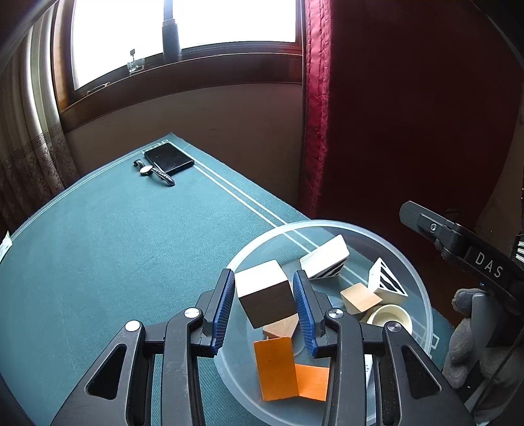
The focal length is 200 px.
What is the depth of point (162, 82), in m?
0.498
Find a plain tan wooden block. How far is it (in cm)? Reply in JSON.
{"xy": [357, 298], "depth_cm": 17.8}
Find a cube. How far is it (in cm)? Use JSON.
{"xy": [264, 293], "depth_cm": 10.1}
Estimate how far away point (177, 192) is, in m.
0.327
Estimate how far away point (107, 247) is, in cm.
23.8
